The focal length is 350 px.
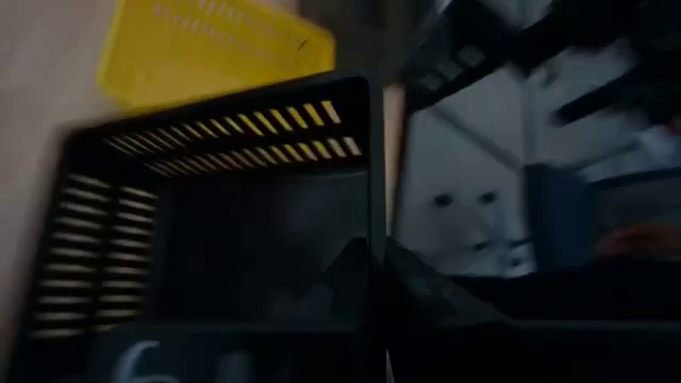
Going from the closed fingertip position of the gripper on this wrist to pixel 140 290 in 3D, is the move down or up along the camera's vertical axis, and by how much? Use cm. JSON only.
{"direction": "down", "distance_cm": 3.5}

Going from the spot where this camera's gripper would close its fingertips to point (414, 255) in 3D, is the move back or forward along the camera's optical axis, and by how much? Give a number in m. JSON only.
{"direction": "back", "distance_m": 0.020}

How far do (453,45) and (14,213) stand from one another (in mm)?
601

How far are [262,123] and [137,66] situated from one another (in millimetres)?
182

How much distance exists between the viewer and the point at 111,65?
226 mm

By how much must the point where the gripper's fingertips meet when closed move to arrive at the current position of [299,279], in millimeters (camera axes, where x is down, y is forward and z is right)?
(21, 56, -31)

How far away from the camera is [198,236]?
19.5 centimetres

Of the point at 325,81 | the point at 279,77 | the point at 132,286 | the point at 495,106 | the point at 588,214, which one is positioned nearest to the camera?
the point at 325,81

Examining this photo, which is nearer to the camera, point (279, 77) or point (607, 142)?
point (279, 77)

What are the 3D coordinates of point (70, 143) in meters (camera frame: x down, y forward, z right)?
(-0.025, 0.166, -0.132)

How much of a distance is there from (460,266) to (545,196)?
1.928 feet

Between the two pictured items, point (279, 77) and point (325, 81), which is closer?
point (325, 81)

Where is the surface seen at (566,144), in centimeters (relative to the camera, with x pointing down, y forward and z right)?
(-38.4, 259.2, 169.5)

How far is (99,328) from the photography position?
173mm

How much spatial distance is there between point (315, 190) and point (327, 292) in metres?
0.110

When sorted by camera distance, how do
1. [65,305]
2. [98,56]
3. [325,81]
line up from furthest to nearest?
[98,56] > [65,305] > [325,81]

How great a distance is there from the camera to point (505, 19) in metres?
0.591

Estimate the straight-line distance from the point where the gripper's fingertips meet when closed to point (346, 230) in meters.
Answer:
0.055

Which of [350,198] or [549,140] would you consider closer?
[350,198]

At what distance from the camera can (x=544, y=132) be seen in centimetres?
264.1

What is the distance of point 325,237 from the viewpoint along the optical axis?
16.7 cm

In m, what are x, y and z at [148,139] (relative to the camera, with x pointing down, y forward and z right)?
(-0.027, 0.171, -0.097)

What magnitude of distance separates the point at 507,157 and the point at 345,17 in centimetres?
220.2

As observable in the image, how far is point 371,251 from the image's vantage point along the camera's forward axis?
96mm

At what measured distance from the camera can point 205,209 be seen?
19.8cm

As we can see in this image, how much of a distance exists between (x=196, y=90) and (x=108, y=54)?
0.246ft

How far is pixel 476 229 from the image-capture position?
186.7 cm
